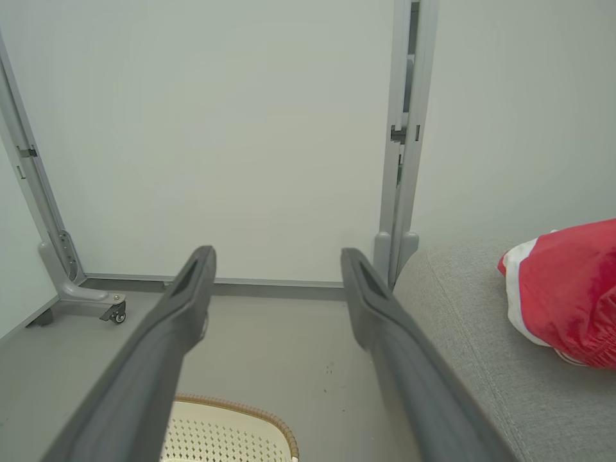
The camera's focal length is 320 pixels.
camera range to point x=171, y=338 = 0.072 meters
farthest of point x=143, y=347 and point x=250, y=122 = point x=250, y=122
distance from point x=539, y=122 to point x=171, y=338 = 0.873 meters
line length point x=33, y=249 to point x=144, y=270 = 0.305 meters
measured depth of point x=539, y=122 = 0.722 meters
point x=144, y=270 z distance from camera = 0.948 meters
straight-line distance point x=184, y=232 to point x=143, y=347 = 0.878 meters
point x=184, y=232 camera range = 0.882 meters
